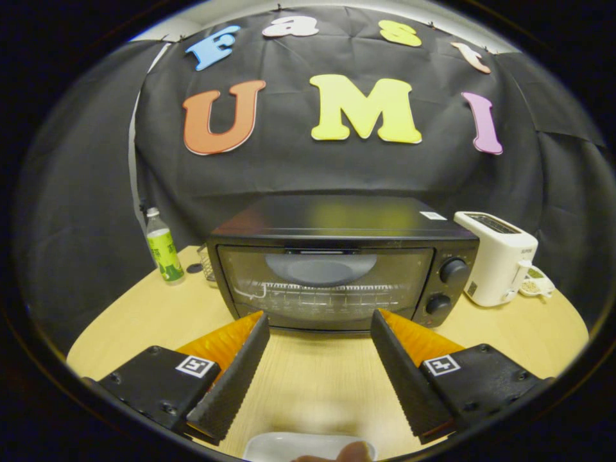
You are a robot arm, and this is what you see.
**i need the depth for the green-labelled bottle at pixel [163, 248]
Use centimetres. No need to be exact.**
about 38 cm

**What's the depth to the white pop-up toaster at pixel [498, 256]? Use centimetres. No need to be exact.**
about 24 cm

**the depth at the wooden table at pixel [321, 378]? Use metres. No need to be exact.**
about 0.21 m

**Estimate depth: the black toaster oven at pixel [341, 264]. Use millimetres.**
about 205 mm

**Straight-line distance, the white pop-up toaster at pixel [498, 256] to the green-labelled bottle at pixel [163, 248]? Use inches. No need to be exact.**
about 25 in

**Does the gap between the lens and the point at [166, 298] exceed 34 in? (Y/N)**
N

